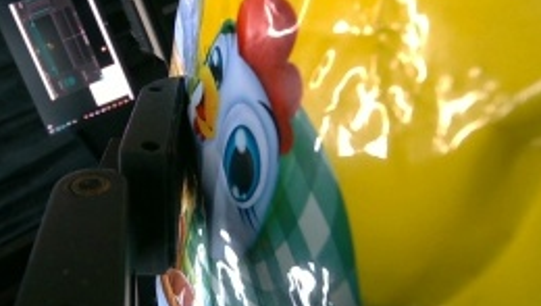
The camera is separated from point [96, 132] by 1.85m.
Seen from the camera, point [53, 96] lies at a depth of 1.66m.
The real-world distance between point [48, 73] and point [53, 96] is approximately 0.09m.
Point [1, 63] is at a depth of 1.92m.
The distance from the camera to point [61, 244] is 0.07m.
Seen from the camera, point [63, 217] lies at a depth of 0.07m.
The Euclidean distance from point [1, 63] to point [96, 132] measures 0.59m.
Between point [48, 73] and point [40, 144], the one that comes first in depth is point [48, 73].
